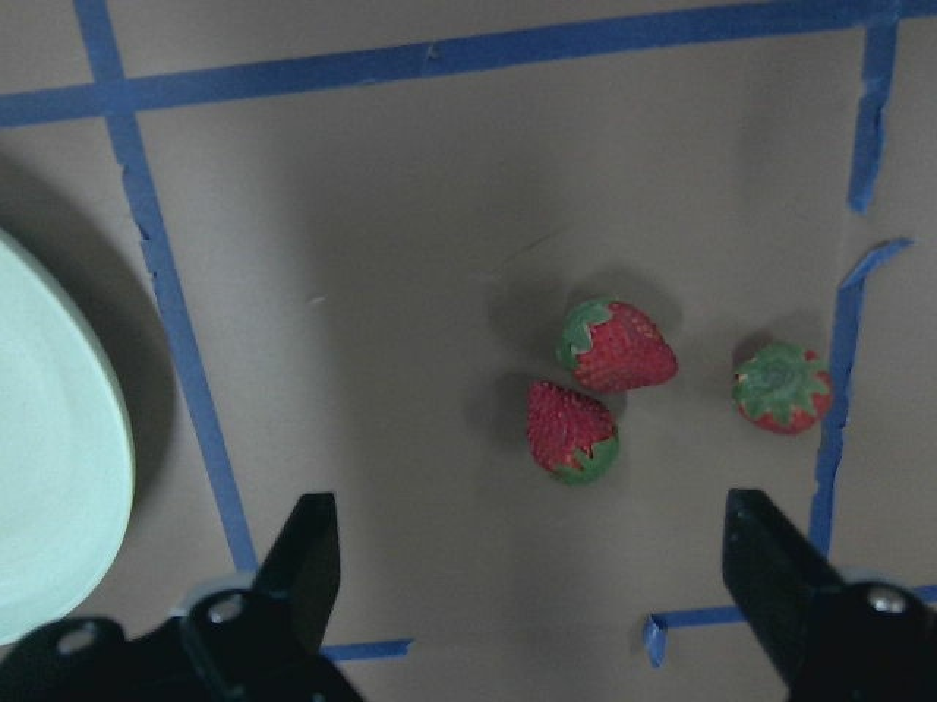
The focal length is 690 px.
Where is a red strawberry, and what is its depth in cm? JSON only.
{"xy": [571, 427], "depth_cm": 23.4}
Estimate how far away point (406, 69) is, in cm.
21.0
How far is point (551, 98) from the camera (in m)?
0.214
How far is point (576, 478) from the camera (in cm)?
23.8
